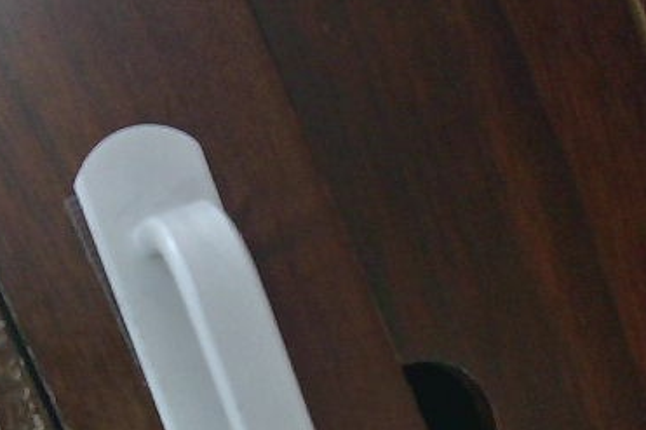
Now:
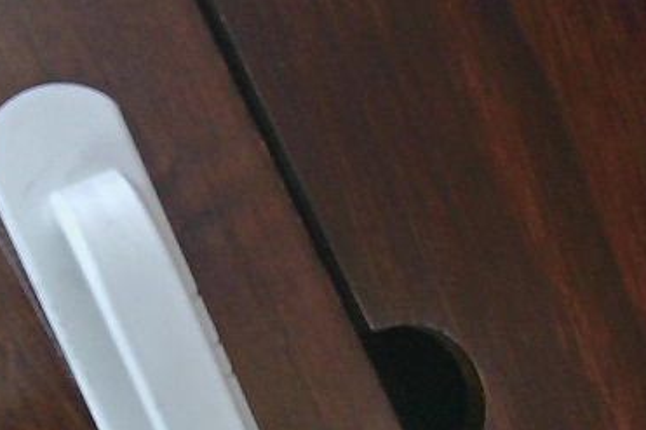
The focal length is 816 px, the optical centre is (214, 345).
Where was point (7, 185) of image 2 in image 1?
[96, 214]
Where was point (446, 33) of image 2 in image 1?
[478, 107]
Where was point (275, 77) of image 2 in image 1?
[328, 136]
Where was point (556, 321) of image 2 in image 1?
[564, 367]
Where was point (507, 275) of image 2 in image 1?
[522, 323]
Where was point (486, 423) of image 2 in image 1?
out of view
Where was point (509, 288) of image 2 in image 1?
[523, 334]
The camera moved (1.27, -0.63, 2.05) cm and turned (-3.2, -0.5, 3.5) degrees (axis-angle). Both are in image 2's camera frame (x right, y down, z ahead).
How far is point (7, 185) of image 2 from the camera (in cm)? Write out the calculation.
Match in image 1: (96, 214)
Lens distortion: small
With the camera's turn undone = (96, 214) rotated by (3.2, 0.5, -3.5) degrees = (93, 174)
Parallax in x = 93 - 7 = 86 px
Pixels from centre = 93 - 214 = -121 px
Depth = (focal length * move right - pixels from centre * move ahead) / parallax = (816 * 1.27 - (-121) * 2.05) / 86 = (1036.32 - (-248.05)) / 86 = 1284.37 / 86 = 14.9 cm
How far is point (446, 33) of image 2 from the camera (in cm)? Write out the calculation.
Match in image 1: (478, 107)
Lens distortion: small
With the camera's turn undone = (478, 107) rotated by (3.2, 0.5, -3.5) degrees = (474, 40)
Parallax in x = 474 - 446 = 28 px
Pixels from centre = 474 - 214 = 260 px
Depth = (focal length * move right - pixels from centre * move ahead) / parallax = (816 * 1.27 - 260 * 2.05) / 28 = (1036.32 - 533) / 28 = 503.32 / 28 = 18.0 cm
